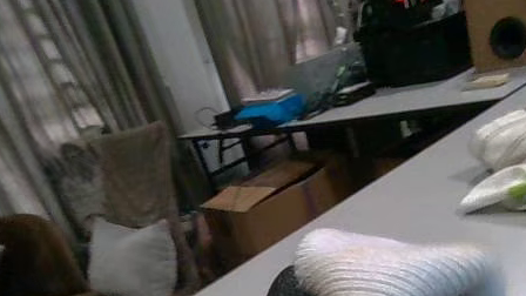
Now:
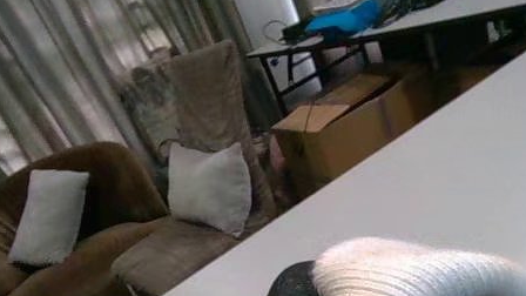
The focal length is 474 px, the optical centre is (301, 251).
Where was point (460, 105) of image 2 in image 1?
[373, 191]
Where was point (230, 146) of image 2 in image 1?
[157, 222]
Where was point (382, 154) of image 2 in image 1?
[301, 233]
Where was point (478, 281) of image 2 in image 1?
on the gripper
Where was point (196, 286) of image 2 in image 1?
out of view
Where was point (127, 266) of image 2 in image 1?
out of view
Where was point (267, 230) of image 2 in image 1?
out of view
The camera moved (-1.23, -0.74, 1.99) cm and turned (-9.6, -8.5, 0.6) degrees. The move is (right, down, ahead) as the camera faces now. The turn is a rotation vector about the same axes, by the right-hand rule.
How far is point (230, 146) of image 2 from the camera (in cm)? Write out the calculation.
Match in image 1: (157, 222)
Lens distortion: small
Corrected for the turn = (157, 222) rotated by (9.6, 8.5, -0.6) degrees = (228, 144)
Shift in x = 228 - 230 = -2 px, too small to triangulate
Depth by eye ≈ 130.0 cm
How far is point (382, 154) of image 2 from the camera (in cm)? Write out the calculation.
Match in image 1: (301, 233)
Lens distortion: small
Corrected for the turn = (301, 233) rotated by (9.6, 8.5, -0.6) degrees = (372, 151)
Shift in x = 372 - 382 = -10 px
Pixels from centre = 372 - 301 = 71 px
Depth = (focal length · move right - pixels from centre · move ahead) / shift = (474 · (-1.23) - 71 · 1.99) / (-10) = (-583.02 - 141.29) / (-10) = -724.31 / (-10) = 72.4 cm
